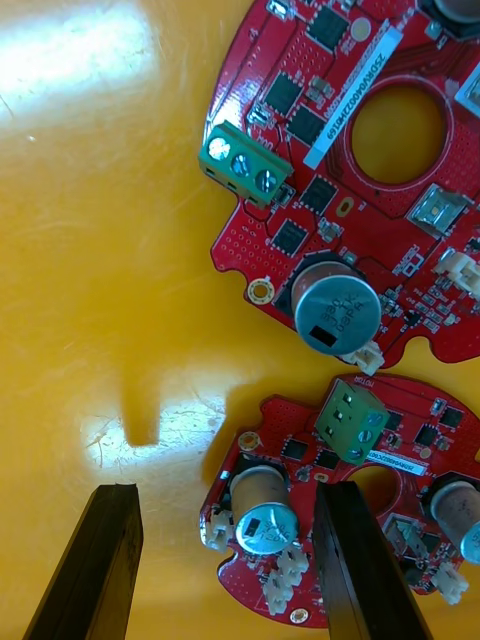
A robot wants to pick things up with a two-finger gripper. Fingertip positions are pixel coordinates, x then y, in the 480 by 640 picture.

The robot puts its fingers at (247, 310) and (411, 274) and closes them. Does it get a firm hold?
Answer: Yes

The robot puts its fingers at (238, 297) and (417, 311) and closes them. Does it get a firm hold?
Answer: Yes

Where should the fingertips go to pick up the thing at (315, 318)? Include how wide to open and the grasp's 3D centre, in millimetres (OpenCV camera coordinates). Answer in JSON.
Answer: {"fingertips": [[248, 336], [410, 252]], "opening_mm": 38, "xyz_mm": [21, -3, 85]}

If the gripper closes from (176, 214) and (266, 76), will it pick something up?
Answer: Yes

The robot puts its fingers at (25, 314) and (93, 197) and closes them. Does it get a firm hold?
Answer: No

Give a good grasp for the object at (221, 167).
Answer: [[199, 236], [294, 90]]

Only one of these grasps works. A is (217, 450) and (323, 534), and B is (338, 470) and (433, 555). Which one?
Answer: A

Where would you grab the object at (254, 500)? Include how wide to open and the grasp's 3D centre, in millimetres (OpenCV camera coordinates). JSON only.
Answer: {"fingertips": [[193, 495], [338, 499]], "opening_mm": 39, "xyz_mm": [9, 50, 105]}

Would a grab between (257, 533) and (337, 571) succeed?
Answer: No

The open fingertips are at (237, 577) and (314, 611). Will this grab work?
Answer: Yes

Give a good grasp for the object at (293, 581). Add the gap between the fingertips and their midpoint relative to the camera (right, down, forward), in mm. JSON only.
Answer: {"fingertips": [[223, 570], [330, 614]], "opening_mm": 37, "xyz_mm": [14, 86, 118]}

